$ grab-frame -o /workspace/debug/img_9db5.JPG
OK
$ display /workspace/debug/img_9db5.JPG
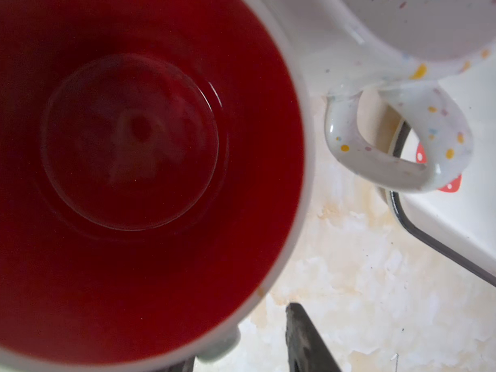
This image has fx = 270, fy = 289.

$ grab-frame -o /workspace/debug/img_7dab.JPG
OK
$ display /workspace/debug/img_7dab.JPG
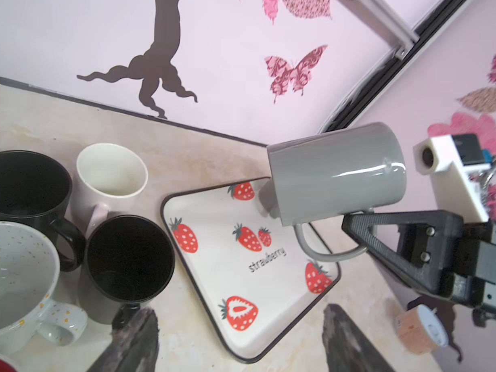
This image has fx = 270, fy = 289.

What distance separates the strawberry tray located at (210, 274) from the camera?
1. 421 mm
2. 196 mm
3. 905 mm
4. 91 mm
1
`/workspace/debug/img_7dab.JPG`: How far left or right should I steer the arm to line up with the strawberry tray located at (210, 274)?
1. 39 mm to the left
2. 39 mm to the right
1
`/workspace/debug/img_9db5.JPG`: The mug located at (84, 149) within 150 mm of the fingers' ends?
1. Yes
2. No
1
